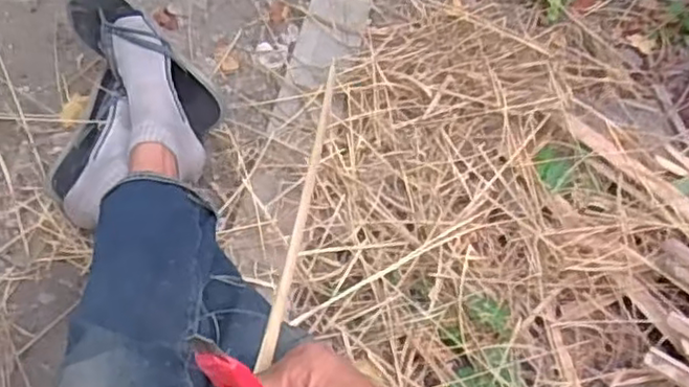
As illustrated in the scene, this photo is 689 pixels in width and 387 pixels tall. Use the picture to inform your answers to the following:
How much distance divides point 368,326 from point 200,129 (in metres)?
0.345

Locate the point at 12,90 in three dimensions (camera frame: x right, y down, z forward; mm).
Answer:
(-493, -153, 988)

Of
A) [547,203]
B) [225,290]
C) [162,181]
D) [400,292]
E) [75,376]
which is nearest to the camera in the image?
[75,376]

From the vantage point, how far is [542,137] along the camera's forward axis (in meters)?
1.060

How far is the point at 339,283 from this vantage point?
36.19 inches

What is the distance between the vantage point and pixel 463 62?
3.741 feet

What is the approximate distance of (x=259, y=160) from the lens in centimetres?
100.8

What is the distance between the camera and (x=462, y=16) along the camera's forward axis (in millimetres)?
1239

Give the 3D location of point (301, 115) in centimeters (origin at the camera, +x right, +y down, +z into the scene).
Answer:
(-6.9, -12.0, 106.7)

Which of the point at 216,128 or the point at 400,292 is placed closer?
the point at 400,292

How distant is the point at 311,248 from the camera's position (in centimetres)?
94.3

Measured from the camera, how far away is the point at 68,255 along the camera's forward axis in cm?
88.7

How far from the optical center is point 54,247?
0.892 metres

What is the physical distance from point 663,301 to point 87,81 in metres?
0.852

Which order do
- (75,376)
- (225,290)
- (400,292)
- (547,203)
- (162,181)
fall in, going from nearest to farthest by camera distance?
(75,376)
(225,290)
(162,181)
(400,292)
(547,203)

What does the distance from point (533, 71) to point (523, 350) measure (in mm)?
480

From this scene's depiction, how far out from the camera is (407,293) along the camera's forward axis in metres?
0.919

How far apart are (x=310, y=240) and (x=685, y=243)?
0.488 m

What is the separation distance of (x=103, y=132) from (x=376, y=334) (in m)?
0.450

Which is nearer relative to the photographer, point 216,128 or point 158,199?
point 158,199

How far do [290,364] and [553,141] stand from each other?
812 mm

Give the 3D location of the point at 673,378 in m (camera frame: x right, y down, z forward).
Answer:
(0.380, 0.214, 0.857)

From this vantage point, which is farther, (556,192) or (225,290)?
(556,192)
